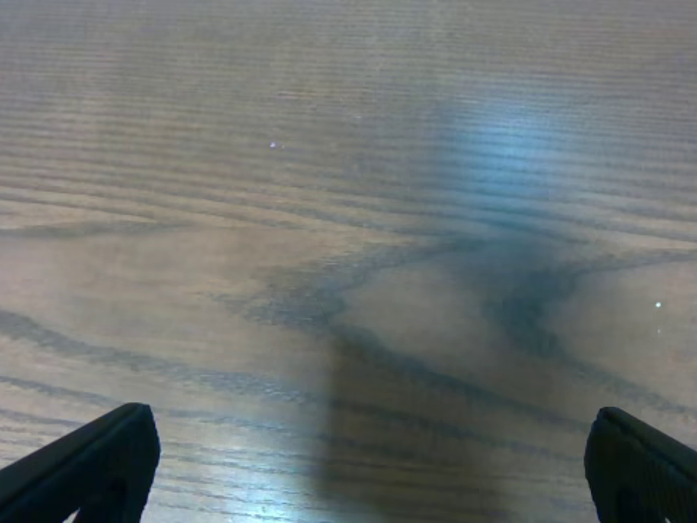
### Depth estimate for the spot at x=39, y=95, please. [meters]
0.276 meters

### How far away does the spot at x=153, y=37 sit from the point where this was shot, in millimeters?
284 millimeters

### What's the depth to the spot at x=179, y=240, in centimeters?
23.1 centimeters

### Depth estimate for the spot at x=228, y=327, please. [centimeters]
21.3 centimeters

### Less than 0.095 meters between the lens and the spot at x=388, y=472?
no

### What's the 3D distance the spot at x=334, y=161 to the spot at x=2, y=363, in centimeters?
18.0 centimeters

